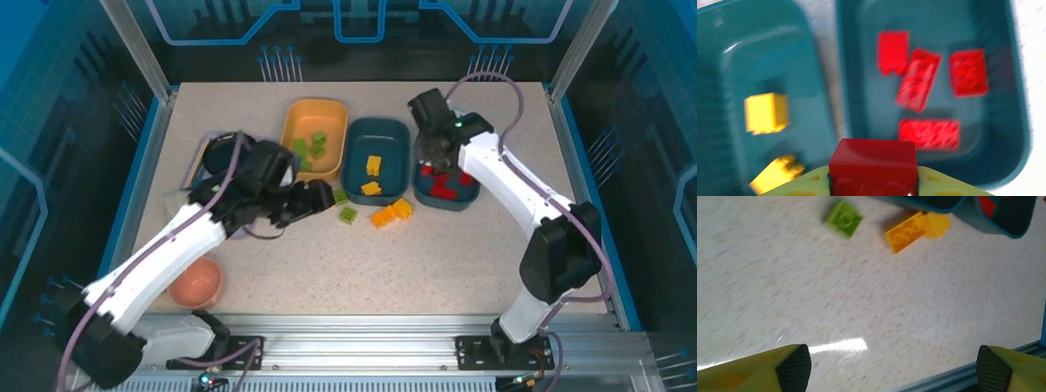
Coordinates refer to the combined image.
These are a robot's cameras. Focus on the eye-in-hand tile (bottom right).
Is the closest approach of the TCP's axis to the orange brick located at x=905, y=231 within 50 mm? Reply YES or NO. YES
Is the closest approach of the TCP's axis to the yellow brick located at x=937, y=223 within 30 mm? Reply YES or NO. NO
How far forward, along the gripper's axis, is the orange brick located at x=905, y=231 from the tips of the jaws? About 9.2 in.
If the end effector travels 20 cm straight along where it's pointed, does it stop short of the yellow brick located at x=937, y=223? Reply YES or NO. YES
